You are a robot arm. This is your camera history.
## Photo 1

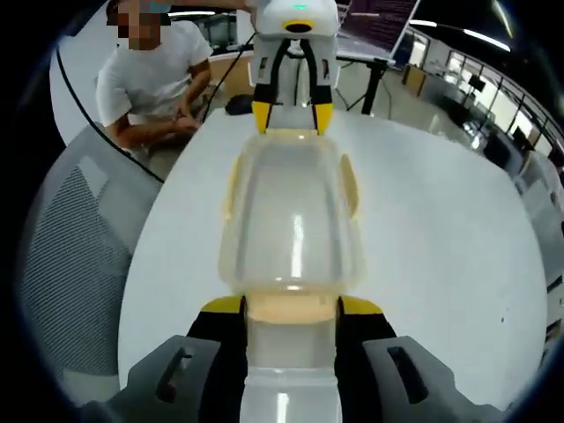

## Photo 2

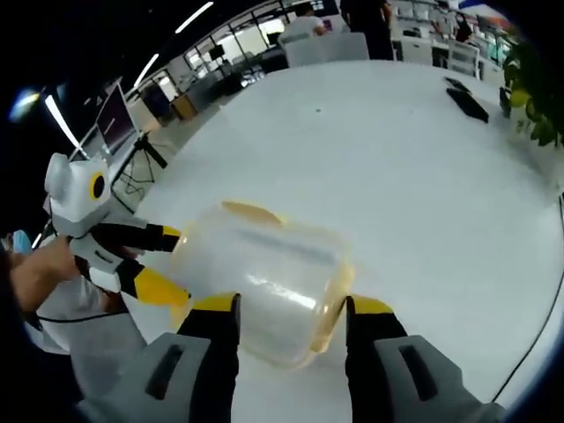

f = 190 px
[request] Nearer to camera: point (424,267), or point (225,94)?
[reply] point (424,267)
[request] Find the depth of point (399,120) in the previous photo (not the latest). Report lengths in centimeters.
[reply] 202.8 cm
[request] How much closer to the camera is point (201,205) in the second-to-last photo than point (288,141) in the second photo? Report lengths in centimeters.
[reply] 11.3 cm
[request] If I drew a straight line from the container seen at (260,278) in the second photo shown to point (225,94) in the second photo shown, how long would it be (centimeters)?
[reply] 514.8 cm
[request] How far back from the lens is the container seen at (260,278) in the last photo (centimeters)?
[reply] 18.2 cm
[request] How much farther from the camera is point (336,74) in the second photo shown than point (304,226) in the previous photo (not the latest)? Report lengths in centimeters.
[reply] 30.7 cm
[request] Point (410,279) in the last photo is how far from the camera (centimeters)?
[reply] 15.0 cm
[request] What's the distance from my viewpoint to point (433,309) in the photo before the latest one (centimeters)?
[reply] 15.0 cm
